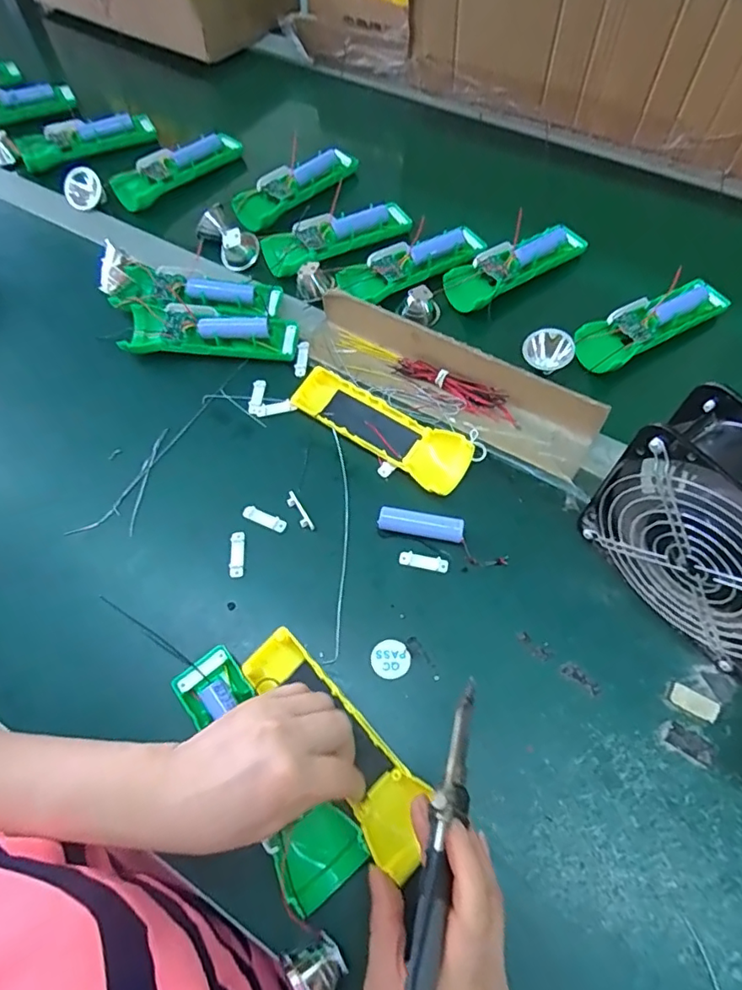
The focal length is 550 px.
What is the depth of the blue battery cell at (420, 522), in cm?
43.5
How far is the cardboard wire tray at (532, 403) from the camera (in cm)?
48.2
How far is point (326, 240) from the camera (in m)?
0.59
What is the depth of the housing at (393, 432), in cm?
47.2
